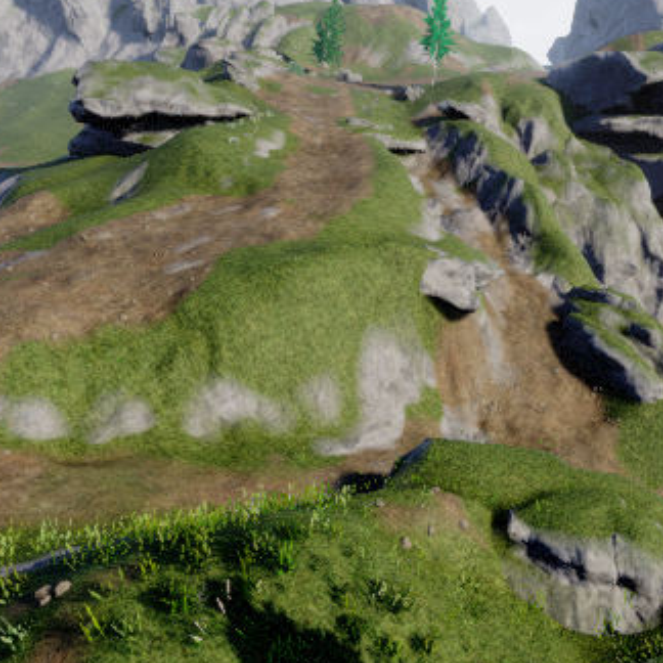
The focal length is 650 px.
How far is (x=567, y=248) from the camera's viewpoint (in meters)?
40.7

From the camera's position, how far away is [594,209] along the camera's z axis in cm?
5226

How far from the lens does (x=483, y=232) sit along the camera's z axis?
4355 centimetres

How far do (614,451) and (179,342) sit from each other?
20.5 meters

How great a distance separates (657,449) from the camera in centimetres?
3054

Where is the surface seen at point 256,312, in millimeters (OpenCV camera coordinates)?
(-3047, -989, 28885)

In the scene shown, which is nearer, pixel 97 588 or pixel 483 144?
pixel 97 588

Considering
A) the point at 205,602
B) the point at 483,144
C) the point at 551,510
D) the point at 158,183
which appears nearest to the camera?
the point at 205,602

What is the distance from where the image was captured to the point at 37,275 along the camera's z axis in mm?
31397

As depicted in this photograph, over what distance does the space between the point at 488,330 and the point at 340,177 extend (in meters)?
15.2

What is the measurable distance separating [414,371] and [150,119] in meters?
33.2

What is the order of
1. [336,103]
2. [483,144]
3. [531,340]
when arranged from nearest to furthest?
[531,340], [483,144], [336,103]

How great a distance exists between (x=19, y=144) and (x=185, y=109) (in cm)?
3275

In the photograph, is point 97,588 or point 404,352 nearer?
point 97,588

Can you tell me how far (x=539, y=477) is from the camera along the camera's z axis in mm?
21382

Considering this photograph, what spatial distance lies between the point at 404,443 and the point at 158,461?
9.78 m

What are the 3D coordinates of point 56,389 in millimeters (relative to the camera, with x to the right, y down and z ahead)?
(-9720, 1855, 25992)

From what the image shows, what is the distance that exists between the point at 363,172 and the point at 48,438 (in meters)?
25.4

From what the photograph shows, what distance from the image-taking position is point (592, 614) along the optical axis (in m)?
18.5

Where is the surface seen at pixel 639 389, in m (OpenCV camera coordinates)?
(15.44, 2.91, 31.75)

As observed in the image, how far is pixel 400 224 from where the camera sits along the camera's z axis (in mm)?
38891

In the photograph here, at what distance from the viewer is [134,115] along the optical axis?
170 ft

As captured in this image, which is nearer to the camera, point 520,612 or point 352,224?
point 520,612
